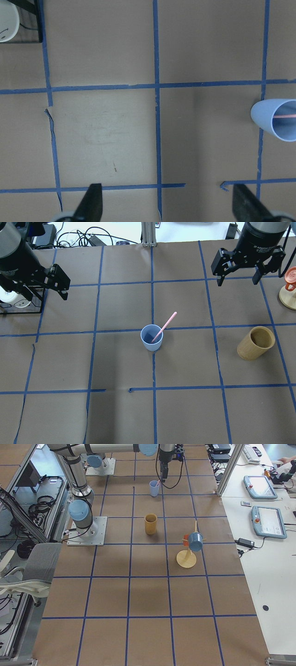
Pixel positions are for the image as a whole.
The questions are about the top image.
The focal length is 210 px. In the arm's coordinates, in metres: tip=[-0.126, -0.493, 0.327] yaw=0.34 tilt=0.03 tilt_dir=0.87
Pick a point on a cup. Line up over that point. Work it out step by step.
Cup: pixel (276, 119)
Going straight down, the gripper lands at: (152, 122)
Offset right in the image ≈ 0.276 m
Offset up in the image ≈ 0.002 m
Image right, in the arm's axes = (cos(yaw), sin(yaw)) = (cos(0.34), sin(0.34)) = (0.943, 0.333)
Image up, in the arm's axes = (-sin(yaw), cos(yaw)) = (-0.333, 0.943)
Move = offset right × image right + offset up × image up = 0.276 × (0.943, 0.333) + 0.002 × (-0.333, 0.943) = (0.260, 0.094) m
New position = tip + move = (-0.126, -0.493) + (0.260, 0.094) = (0.134, -0.399) m
Distance to move = √(0.260² + 0.094²) = 0.276 m
Lined up to begin with (within 0.02 m)? 0.276 ≥ 0.02, so no
